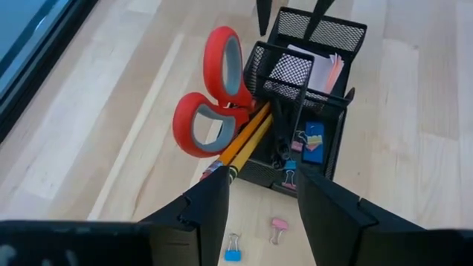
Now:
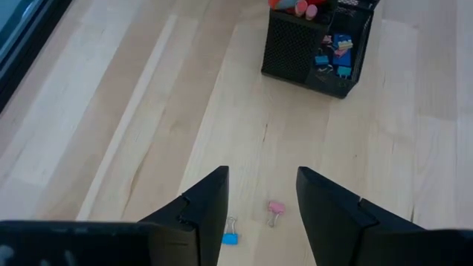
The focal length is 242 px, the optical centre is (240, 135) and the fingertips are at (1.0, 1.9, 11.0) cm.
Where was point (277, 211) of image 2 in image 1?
[280, 228]
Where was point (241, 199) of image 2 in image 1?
[245, 216]
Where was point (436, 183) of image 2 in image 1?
[440, 202]
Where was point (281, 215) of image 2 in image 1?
[284, 232]
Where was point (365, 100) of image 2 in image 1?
[367, 117]
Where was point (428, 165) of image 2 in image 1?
[431, 183]
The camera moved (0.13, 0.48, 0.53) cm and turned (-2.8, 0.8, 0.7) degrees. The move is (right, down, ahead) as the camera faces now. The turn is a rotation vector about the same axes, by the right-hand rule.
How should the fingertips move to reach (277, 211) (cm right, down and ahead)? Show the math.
Match in image 1: (280, 228)
Lens distortion: small
With the camera's turn undone = (280, 228) rotated by (2.8, -0.8, -0.7) degrees = (277, 214)
Shift in y = 214 - 211 = 3 px, too small to triangulate
Depth ~ 24.9 cm
Right of the camera = (x - centre x) * depth / focal length = (277 - 240) * 24.9 / 242 = 3.8 cm
Down from the camera = (y - centre y) * depth / focal length = (211 - 135) * 24.9 / 242 = 7.8 cm
From the fingertips = (right, down, depth) - fingertips = (3.8, 7.8, 24.9) - (1.0, 1.9, 11.0) = (2.8, 5.9, 13.9) cm
Is that point where the fingertips would close? no
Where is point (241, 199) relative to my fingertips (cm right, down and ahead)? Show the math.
Match in image 1: (245, 216)
Lens distortion: small
With the camera's turn undone = (245, 216) rotated by (2.8, -0.8, -0.7) degrees = (242, 203)
Shift in y = 203 - 199 = 4 px, too small to triangulate
Depth ~ 25.5 cm
Right of the camera = (x - centre x) * depth / focal length = (241 - 240) * 25.5 / 242 = 0.1 cm
Down from the camera = (y - centre y) * depth / focal length = (199 - 135) * 25.5 / 242 = 6.7 cm
From the fingertips = (right, down, depth) - fingertips = (0.1, 6.7, 25.5) - (1.0, 1.9, 11.0) = (-0.9, 4.8, 14.5) cm
Is that point where the fingertips would close? no
